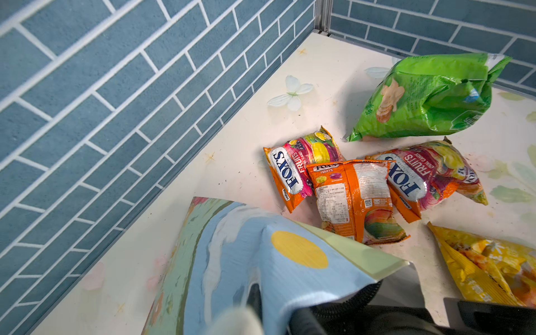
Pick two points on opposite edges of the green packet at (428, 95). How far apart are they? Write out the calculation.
Real size: about 11.7 cm
Endpoints: (426, 55), (431, 134)
Size in pixels = sqrt((431 - 426)^2 + (134 - 55)^2) = 79 px
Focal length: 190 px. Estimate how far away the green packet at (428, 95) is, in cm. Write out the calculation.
Depth = focal length * real size / size in pixels = 190 * 11.7 / 79 = 28.1 cm
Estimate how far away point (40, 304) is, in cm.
38.9
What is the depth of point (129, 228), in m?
0.422
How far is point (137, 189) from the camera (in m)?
0.419
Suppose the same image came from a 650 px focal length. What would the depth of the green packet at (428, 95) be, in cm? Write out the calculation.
Depth = focal length * real size / size in pixels = 650 * 11.7 / 79 = 96.3 cm
